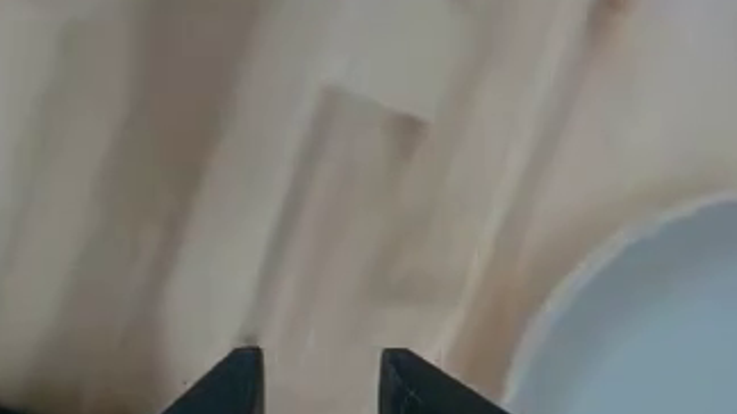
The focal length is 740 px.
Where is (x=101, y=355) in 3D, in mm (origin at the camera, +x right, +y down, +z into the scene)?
(-110, 61, 287)

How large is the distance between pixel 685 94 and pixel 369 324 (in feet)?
0.54

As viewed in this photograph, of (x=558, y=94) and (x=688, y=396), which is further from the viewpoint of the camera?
(x=688, y=396)

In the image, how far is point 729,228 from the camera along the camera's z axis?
13.51 inches

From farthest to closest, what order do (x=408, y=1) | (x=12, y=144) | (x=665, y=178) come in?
(x=665, y=178), (x=408, y=1), (x=12, y=144)

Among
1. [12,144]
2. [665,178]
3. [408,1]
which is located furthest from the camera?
[665,178]

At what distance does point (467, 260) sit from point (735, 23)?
0.484 ft

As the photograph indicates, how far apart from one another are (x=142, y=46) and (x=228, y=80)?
3.6 cm

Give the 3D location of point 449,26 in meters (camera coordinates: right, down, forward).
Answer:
(0.030, -0.071, 0.305)

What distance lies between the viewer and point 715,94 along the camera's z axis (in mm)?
334

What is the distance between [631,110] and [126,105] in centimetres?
20.7

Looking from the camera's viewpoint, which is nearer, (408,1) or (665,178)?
(408,1)

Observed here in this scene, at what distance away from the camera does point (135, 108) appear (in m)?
0.28

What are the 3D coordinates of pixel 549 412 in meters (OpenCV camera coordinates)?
(0.079, 0.092, 0.335)

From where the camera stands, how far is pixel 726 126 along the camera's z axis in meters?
0.34

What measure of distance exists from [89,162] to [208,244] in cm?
5.7

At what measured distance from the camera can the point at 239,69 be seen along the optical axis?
0.29 meters

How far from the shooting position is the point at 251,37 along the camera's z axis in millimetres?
288

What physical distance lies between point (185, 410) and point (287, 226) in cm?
22.1

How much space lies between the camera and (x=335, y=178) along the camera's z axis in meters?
0.30

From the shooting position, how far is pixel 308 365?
12.11 inches

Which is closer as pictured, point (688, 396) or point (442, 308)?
point (442, 308)

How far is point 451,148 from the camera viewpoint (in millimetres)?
311
